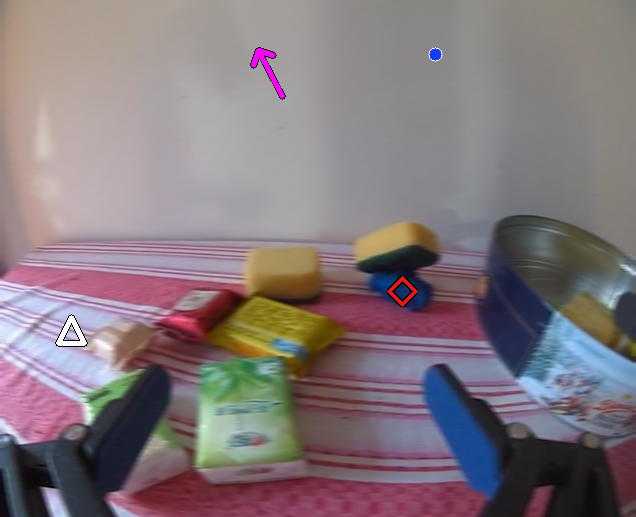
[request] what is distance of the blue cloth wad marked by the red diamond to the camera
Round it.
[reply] About 0.24 m from the camera.
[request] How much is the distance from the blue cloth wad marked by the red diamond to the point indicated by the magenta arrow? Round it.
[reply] roughly 0.28 m
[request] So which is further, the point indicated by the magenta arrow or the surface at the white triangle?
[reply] the point indicated by the magenta arrow
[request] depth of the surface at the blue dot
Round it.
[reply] Depth: 0.25 m.
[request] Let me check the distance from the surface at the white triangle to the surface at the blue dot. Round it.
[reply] I get 0.45 m.
